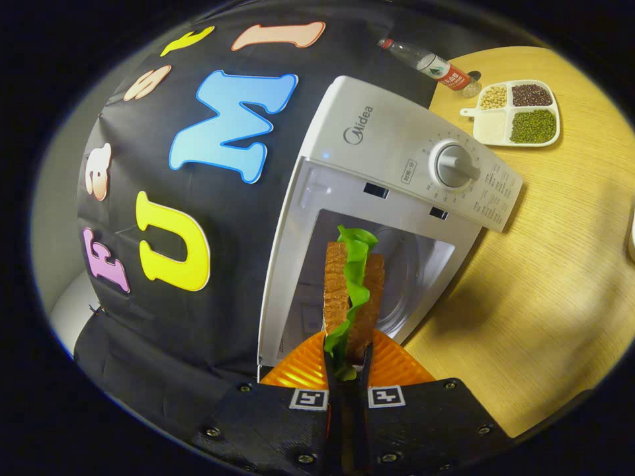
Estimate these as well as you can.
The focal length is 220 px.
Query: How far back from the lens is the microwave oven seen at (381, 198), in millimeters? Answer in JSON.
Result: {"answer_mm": 174}
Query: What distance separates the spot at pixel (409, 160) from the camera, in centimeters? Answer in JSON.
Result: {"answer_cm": 13.3}
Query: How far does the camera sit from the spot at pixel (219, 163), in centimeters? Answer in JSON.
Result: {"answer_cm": 46.3}
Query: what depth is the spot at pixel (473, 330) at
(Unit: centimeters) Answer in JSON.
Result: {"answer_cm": 19.1}
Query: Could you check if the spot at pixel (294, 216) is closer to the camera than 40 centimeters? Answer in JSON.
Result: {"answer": true}
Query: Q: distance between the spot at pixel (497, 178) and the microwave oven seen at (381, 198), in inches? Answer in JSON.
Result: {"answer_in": 4.8}
